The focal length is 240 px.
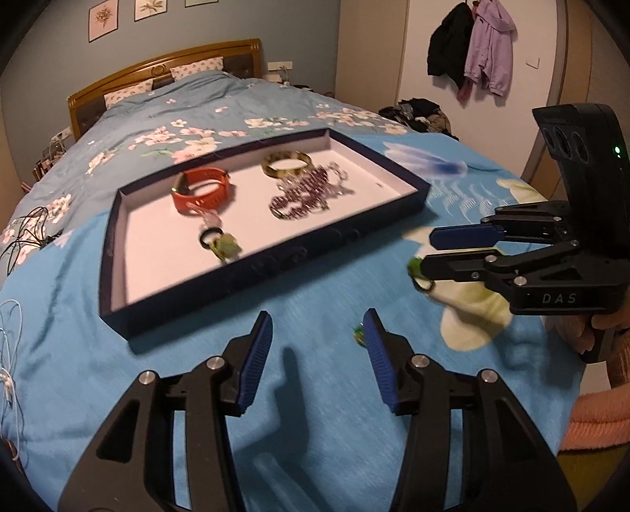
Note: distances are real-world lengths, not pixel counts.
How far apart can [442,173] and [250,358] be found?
1.147 ft

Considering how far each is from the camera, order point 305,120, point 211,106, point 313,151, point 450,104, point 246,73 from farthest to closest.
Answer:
point 246,73 > point 450,104 > point 211,106 > point 305,120 > point 313,151

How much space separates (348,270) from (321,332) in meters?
0.055

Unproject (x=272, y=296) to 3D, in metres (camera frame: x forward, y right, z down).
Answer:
(0.160, -0.030, 0.029)

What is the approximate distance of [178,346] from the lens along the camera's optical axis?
0.128 metres

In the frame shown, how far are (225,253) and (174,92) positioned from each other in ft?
5.956

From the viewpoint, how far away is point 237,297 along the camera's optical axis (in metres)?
0.158

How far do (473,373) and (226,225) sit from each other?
8.99 inches

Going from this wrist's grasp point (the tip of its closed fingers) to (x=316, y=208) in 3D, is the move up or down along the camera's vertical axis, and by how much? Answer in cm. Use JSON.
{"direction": "up", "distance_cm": 7.9}

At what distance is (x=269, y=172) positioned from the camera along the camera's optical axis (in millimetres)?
267

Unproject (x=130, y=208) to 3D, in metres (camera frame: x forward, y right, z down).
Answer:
(0.222, -0.222, -0.055)

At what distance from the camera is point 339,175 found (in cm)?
24.2

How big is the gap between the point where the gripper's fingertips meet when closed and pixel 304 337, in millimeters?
20

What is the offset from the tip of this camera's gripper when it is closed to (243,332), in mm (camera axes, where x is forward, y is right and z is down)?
(10, -46, 14)

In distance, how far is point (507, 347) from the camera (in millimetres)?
130

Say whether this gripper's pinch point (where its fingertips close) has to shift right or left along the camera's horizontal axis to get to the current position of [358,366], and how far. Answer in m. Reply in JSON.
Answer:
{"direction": "right", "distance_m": 0.024}

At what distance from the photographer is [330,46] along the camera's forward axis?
1.831m

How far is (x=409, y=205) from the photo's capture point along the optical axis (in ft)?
0.704

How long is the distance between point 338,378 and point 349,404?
0.017m

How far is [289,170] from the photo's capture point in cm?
26.1

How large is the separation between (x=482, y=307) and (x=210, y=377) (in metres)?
0.188

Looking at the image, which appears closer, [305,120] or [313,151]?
[313,151]

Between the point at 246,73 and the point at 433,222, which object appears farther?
the point at 246,73

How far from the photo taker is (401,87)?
156.5cm

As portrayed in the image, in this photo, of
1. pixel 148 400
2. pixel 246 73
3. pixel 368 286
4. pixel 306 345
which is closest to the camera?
pixel 148 400

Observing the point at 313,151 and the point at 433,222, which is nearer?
the point at 433,222

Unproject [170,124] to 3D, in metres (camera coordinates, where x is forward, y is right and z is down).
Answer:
(0.655, -0.522, -0.462)
